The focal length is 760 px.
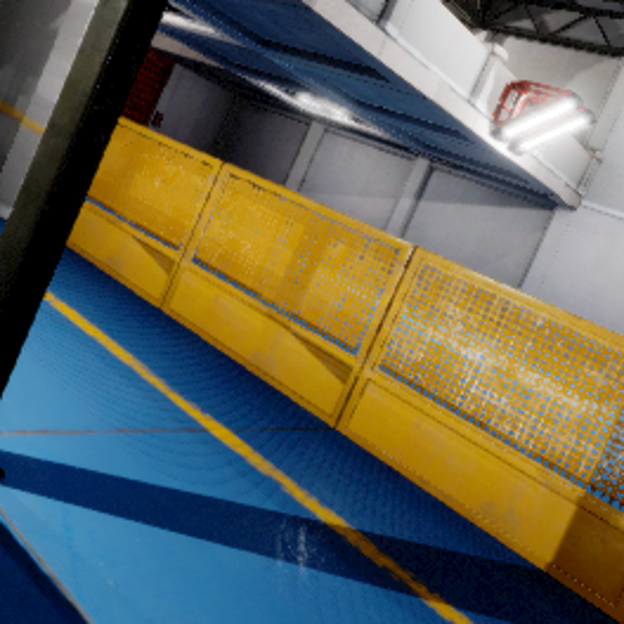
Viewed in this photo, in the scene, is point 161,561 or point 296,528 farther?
point 296,528

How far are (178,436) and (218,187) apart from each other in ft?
9.95

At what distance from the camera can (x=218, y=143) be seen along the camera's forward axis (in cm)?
2752

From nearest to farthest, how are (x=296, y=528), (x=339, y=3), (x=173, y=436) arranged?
(x=296, y=528), (x=173, y=436), (x=339, y=3)

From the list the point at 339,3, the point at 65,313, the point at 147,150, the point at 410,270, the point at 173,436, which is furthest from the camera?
the point at 339,3

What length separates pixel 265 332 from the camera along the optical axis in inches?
257

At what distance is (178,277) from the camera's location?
23.0ft

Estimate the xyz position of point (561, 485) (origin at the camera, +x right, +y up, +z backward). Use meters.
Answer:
(1.43, -0.98, -5.38)

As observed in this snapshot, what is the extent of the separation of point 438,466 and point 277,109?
877 inches

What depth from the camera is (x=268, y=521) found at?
13.2 ft

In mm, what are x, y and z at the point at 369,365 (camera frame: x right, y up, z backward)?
(371, -345, -6034)

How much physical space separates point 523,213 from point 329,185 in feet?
19.9

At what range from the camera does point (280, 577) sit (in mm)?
3561

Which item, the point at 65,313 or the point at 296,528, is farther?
the point at 65,313

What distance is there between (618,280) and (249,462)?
59.9 feet

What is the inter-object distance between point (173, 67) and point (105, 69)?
900 inches

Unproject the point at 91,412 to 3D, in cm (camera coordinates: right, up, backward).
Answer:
(-121, -54, -412)

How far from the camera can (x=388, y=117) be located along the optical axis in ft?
57.3

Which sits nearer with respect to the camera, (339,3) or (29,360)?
(29,360)

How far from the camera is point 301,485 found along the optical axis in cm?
469

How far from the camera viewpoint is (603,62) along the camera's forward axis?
21.6 m

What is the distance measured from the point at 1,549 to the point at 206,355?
3.70 meters

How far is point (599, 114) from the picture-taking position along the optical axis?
2142 cm
